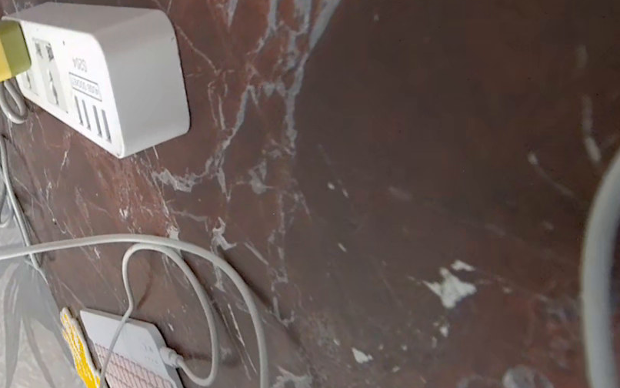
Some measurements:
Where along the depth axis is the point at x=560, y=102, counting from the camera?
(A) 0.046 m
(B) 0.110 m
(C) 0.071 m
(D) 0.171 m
(B) 0.110 m

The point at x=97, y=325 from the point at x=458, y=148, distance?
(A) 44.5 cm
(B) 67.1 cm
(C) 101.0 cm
(A) 44.5 cm

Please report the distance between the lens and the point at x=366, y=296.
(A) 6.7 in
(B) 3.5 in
(A) 6.7 in

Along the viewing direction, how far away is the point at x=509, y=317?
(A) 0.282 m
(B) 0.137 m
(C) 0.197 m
(B) 0.137 m

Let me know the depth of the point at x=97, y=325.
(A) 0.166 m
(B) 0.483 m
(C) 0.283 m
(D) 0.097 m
(B) 0.483 m

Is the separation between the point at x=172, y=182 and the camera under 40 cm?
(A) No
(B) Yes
(B) Yes

